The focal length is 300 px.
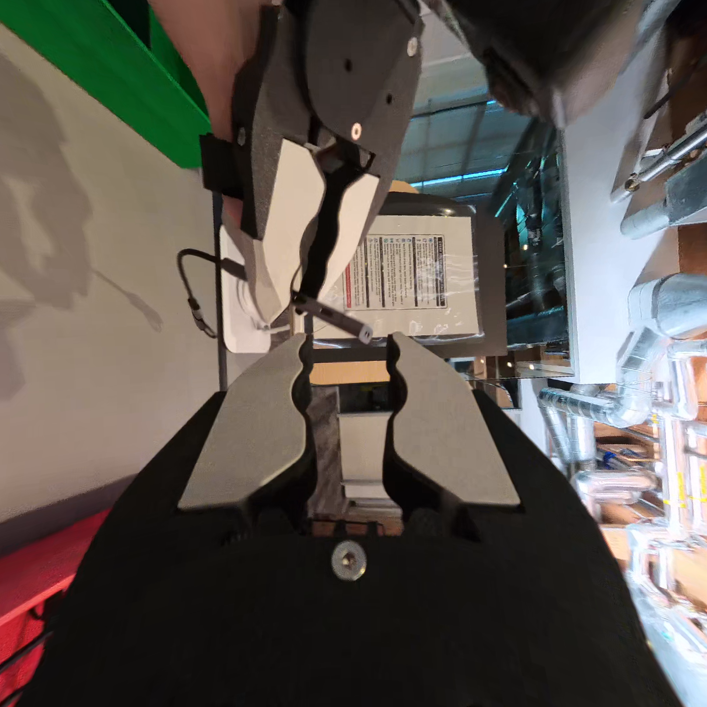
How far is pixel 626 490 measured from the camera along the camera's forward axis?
2.643m

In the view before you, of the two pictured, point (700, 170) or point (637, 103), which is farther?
point (637, 103)

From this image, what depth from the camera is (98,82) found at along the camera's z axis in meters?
0.280

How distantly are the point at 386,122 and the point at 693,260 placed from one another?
11.586 feet

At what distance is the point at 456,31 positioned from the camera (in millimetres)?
105

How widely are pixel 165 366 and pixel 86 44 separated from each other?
302 millimetres

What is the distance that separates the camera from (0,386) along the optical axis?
0.223m

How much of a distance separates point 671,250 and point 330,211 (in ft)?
11.269

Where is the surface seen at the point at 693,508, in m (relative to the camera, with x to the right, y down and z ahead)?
(2.512, 1.143, 2.199)

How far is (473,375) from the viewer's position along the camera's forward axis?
4.275m

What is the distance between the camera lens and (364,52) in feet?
0.373

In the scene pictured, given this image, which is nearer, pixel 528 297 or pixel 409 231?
pixel 409 231

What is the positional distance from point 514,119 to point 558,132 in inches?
68.08

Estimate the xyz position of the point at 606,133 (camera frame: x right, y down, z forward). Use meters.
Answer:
(2.075, -1.807, 2.439)

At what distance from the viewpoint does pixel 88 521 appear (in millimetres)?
268

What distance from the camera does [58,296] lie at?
263mm

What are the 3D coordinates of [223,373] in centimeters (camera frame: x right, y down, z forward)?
(-21.6, 3.3, 48.9)

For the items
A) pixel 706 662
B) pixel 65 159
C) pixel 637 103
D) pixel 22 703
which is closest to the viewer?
pixel 22 703

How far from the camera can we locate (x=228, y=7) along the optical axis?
0.361 feet

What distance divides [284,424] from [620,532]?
139.51 inches

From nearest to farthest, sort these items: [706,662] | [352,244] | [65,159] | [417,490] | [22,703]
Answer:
[22,703] < [417,490] < [352,244] < [65,159] < [706,662]

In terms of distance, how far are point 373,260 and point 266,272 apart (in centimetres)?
37.8

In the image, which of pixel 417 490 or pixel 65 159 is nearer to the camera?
pixel 417 490
